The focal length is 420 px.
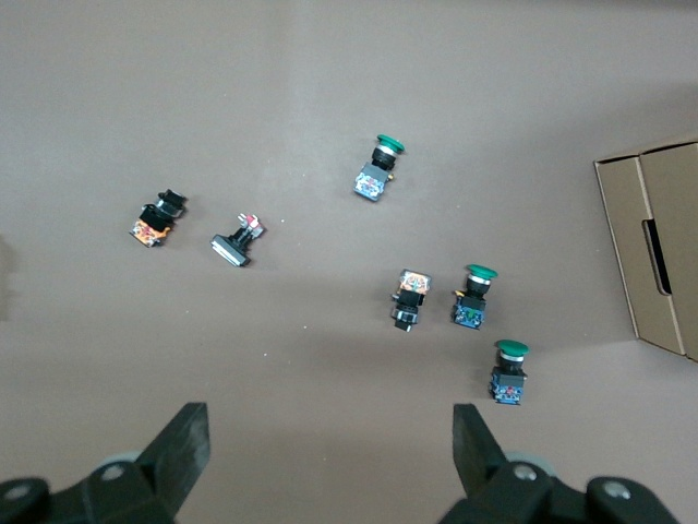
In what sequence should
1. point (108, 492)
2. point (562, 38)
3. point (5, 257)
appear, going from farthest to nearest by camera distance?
1. point (5, 257)
2. point (562, 38)
3. point (108, 492)

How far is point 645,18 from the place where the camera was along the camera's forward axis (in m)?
0.510

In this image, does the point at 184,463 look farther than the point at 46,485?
Yes

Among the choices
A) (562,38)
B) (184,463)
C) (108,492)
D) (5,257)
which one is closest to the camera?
(108,492)

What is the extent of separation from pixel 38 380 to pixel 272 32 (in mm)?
568

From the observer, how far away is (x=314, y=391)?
0.570 metres

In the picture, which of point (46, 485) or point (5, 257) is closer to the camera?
point (46, 485)

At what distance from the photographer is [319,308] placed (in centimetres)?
55.9

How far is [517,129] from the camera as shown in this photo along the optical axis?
52.7 cm

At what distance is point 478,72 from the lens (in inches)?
20.58

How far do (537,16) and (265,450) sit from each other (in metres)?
0.663

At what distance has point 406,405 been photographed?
1.860 feet

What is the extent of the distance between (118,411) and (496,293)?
1.776 ft

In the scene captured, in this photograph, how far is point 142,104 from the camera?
0.541m

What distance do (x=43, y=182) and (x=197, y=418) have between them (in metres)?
0.574

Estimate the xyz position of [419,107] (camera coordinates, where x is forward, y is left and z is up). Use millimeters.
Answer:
(529, -85, 196)

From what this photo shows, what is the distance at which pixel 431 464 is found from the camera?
574 mm

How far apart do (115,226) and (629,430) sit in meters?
0.740

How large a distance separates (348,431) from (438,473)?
0.449 feet

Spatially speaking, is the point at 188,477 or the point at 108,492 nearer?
the point at 108,492

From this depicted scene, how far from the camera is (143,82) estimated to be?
0.539m

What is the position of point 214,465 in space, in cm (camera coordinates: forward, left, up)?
(58.5, 19.2, -28.2)

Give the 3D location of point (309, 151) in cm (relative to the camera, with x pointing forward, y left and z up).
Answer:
(54.0, 5.4, 14.4)
